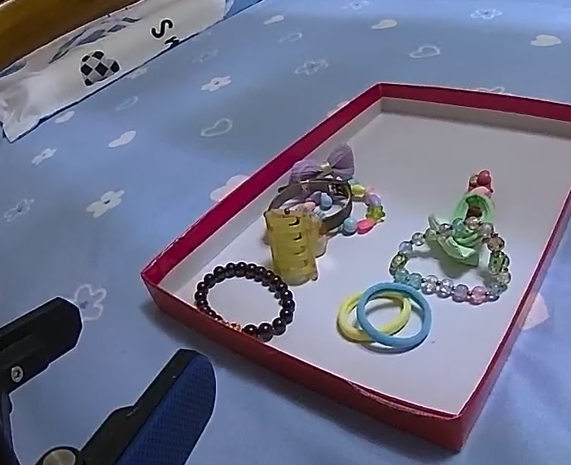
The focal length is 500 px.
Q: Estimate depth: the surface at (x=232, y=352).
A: It's 26.9 centimetres away.
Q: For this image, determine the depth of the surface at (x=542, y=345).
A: The surface at (x=542, y=345) sits about 21.5 centimetres away.
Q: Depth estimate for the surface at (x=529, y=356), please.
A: Around 21.2 centimetres.
